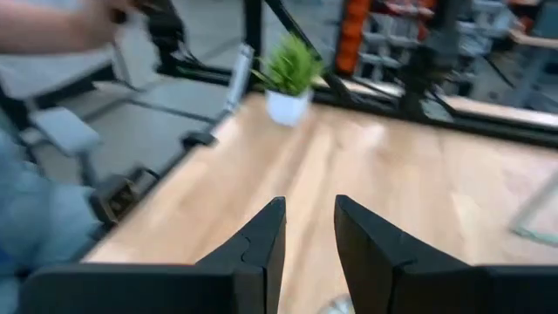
In the camera frame, which vertical direction should the end effector take to move toward the plant: up or down?

up

How far should the plant at column 293, row 66 move left/right, up/down and forward/back, in the camera's frame, to reach where the white pot at column 288, row 107 is?

left 0.3 inches, then down 2.5 inches, then forward 1.7 inches

